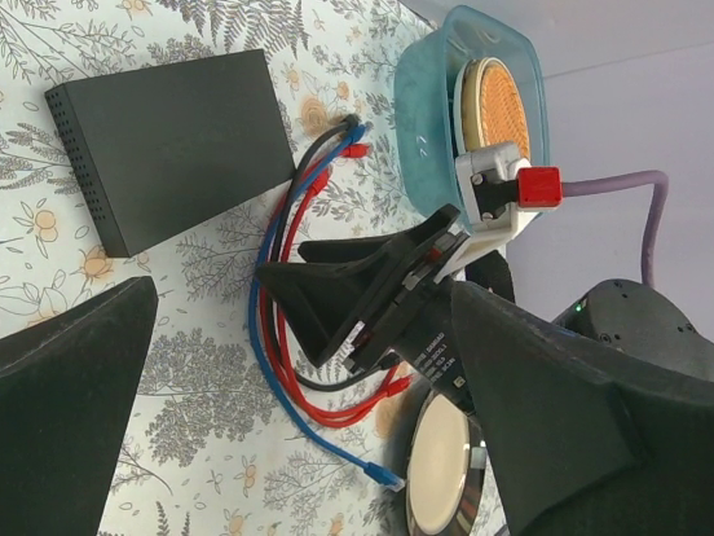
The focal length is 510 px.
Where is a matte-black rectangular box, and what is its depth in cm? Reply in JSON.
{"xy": [171, 144], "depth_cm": 30.9}
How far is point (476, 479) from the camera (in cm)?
64.9
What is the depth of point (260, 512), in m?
0.389
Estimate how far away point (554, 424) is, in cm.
8.8
